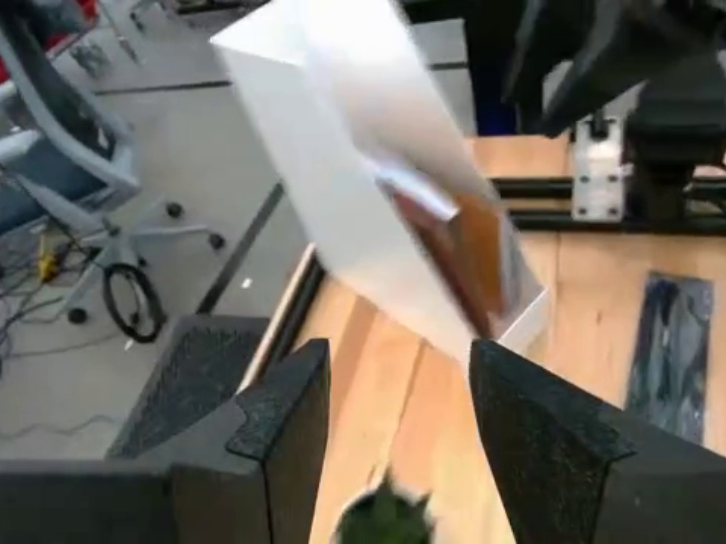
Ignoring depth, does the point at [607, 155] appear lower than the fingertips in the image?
No.
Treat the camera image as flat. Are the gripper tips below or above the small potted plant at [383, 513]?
Above.
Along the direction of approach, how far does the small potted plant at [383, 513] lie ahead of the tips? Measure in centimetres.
About 16.5 cm.
